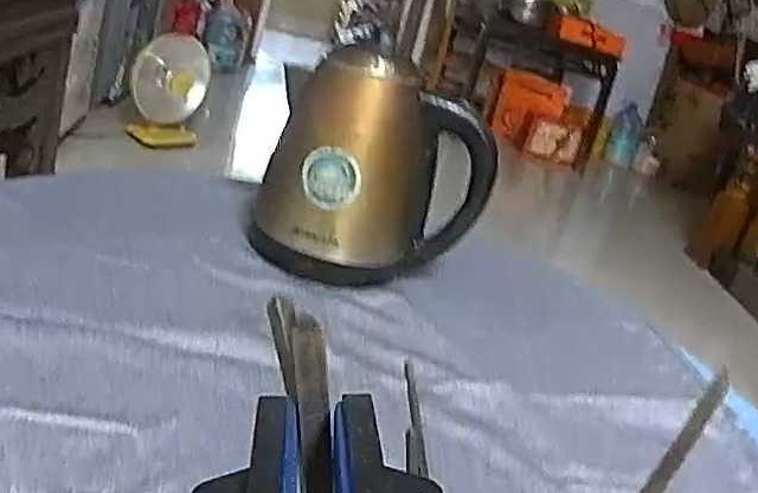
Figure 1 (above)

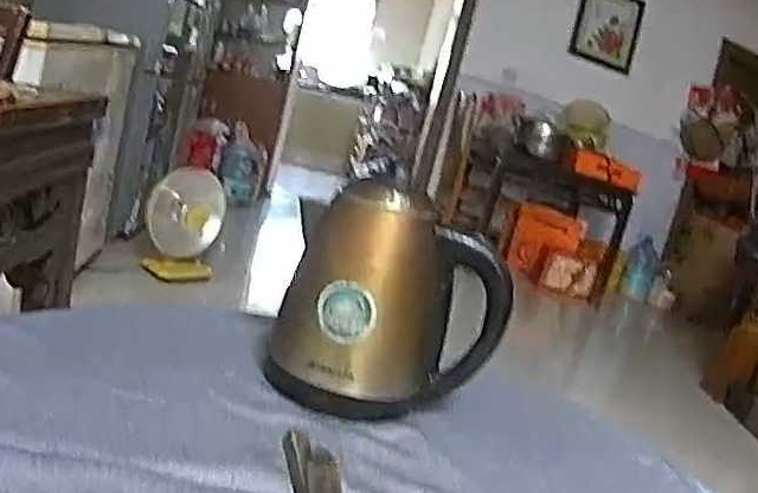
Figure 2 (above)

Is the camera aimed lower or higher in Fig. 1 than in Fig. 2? lower
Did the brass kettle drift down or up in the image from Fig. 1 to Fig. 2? down
